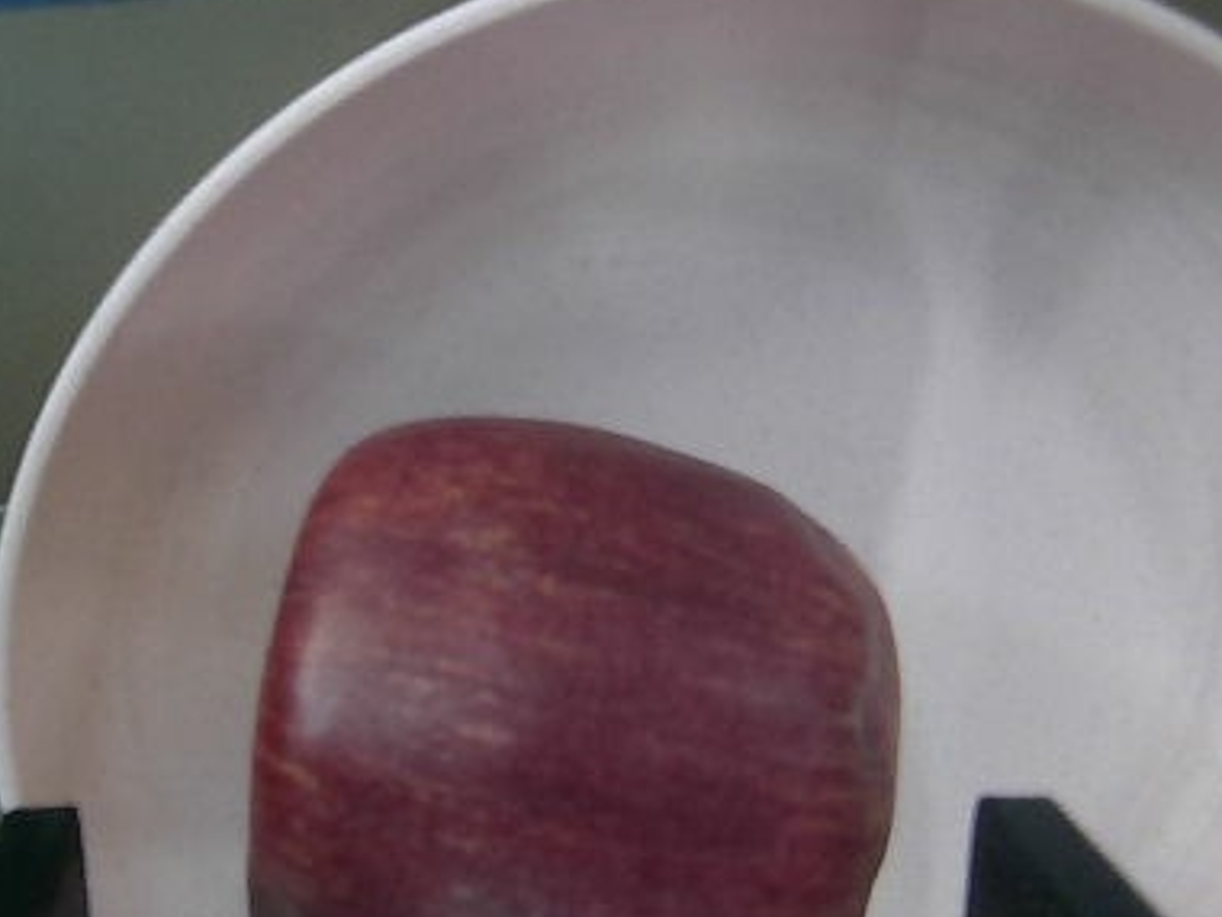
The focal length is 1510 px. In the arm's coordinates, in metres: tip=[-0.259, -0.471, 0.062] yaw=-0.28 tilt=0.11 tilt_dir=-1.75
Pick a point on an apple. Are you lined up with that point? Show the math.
Apple: at (577, 725)
Going straight down, the gripper lands at: (523, 851)
Offset right in the image ≈ 0.005 m
Offset up in the image ≈ 0.020 m
Image right, in the arm's axes = (cos(yaw), sin(yaw)) = (cos(-0.28), sin(-0.28)) = (0.961, -0.276)
Image up, in the arm's axes = (-sin(yaw), cos(yaw)) = (0.276, 0.961)
Move = offset right * image right + offset up * image up = 0.005 * (0.961, -0.276) + 0.020 * (0.276, 0.961) = (0.010, 0.018) m
Target = tip + move = (-0.259, -0.471) + (0.010, 0.018) = (-0.249, -0.453) m
Length of the move = sqrt(0.010^2 + 0.018^2) = 0.021 m
Lined up (within 0.02 m)? 0.021 >= 0.02, so no
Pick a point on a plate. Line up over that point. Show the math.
Plate: at (927, 233)
Going straight down, the gripper lands at: (523, 851)
Offset right in the image ≈ 0.056 m
Offset up in the image ≈ 0.056 m
Image right, in the arm's axes = (cos(yaw), sin(yaw)) = (cos(-0.28), sin(-0.28)) = (0.961, -0.276)
Image up, in the arm's axes = (-sin(yaw), cos(yaw)) = (0.276, 0.961)
Move = offset right * image right + offset up * image up = 0.056 * (0.961, -0.276) + 0.056 * (0.276, 0.961) = (0.069, 0.038) m
Target = tip + move = (-0.259, -0.471) + (0.069, 0.038) = (-0.190, -0.433) m
Length of the move = sqrt(0.069^2 + 0.038^2) = 0.079 m
Lined up before moving (within 0.02 m)? 0.079 >= 0.02, so no
